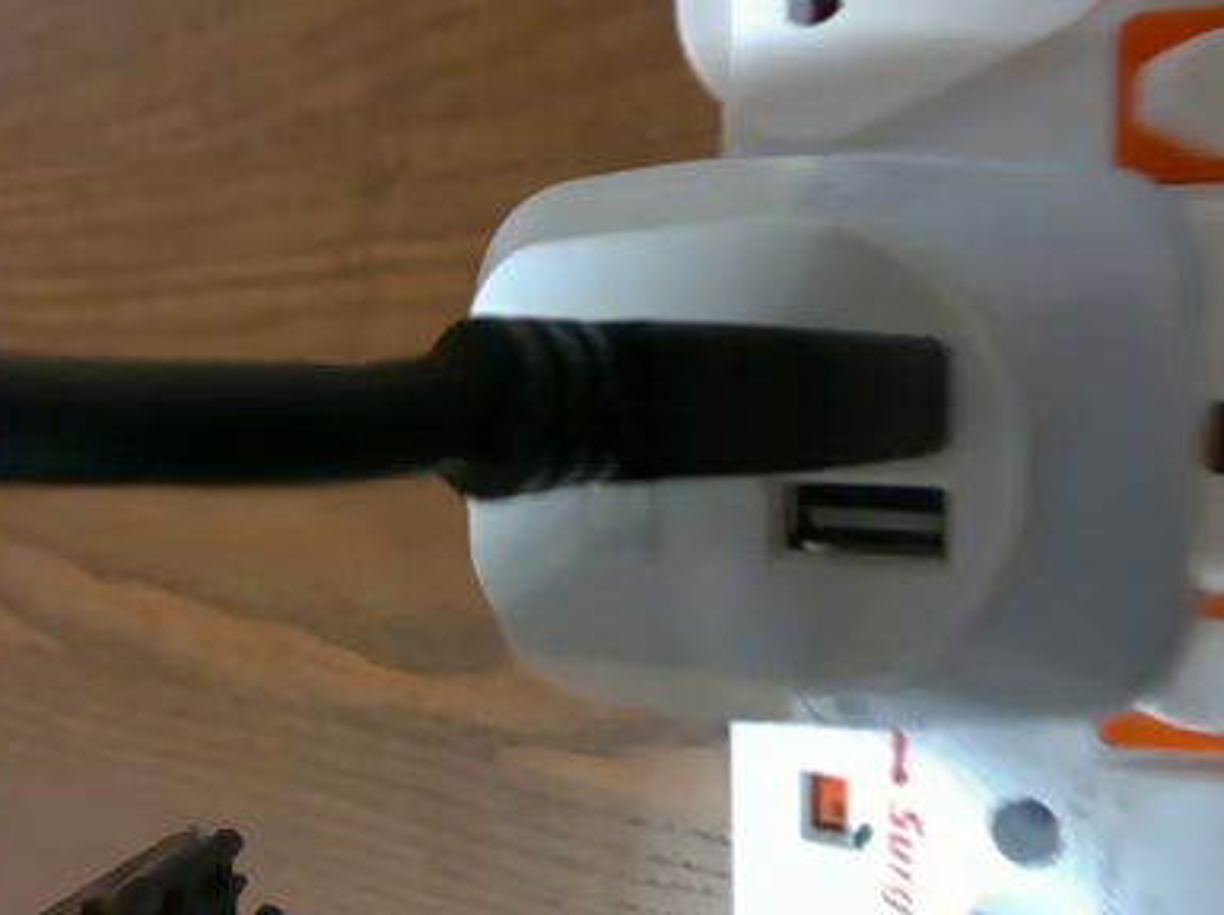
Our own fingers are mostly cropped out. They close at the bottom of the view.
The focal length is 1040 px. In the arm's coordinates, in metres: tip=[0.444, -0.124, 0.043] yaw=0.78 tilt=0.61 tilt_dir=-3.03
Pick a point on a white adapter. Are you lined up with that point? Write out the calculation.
White adapter: pixel (859, 624)
Spot straight below the gripper: (826, 803)
Offset right in the picture: about 0.017 m
Offset up in the picture: about 0.027 m
Picture right, in the arm's axes = (cos(yaw), sin(yaw)) = (cos(0.78), sin(0.78)) = (0.711, 0.703)
Picture up, in the arm's axes = (-sin(yaw), cos(yaw)) = (-0.703, 0.711)
Move = offset right * picture right + offset up * picture up = 0.017 * (0.711, 0.703) + 0.027 * (-0.703, 0.711) = (-0.007, 0.031) m
Goal = tip + move = (0.444, -0.124) + (-0.007, 0.031) = (0.437, -0.093) m
Distance to move = sqrt((-0.007)^2 + 0.031^2) = 0.032 m
Lined up (within 0.02 m)? 0.032 >= 0.02, so no
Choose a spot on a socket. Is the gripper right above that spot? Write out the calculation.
Socket: pixel (1041, 900)
Spot straight below the gripper: (826, 803)
Offset right in the picture: about 0.024 m
Offset up in the picture: about -0.007 m
Picture right, in the arm's axes = (cos(yaw), sin(yaw)) = (cos(0.78), sin(0.78)) = (0.711, 0.703)
Picture up, in the arm's axes = (-sin(yaw), cos(yaw)) = (-0.703, 0.711)
Move = offset right * picture right + offset up * picture up = 0.024 * (0.711, 0.703) + (-0.007) * (-0.703, 0.711) = (0.022, 0.012) m
Goal = tip + move = (0.444, -0.124) + (0.022, 0.012) = (0.466, -0.112) m
Distance to move = sqrt(0.022^2 + 0.012^2) = 0.025 m
Lined up (within 0.02 m)? 0.025 >= 0.02, so no
